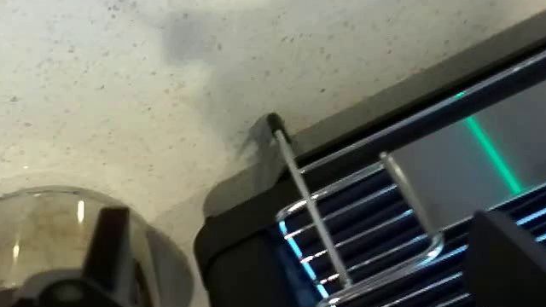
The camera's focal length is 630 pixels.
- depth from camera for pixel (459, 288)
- Depth: 17.2 in.
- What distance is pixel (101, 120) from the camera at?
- The camera is 16.3 in from pixel (101, 120).
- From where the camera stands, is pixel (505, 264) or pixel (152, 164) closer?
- Pixel (505, 264) is closer to the camera.
